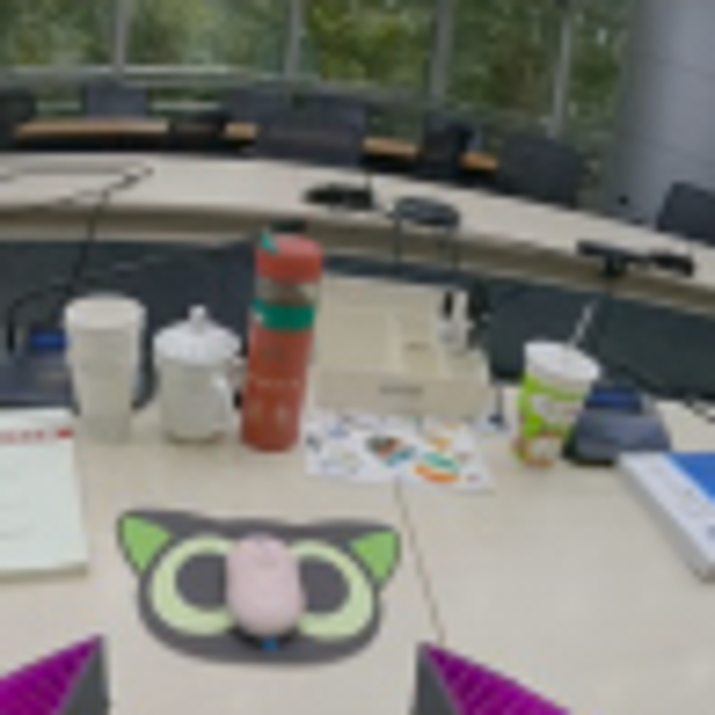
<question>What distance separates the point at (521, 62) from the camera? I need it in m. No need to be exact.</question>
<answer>5.2</answer>
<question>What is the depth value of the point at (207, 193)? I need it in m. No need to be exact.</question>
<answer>1.8</answer>
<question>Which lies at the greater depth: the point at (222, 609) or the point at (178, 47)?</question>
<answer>point at (178, 47)</answer>
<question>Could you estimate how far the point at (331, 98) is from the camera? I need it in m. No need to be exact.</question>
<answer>4.8</answer>
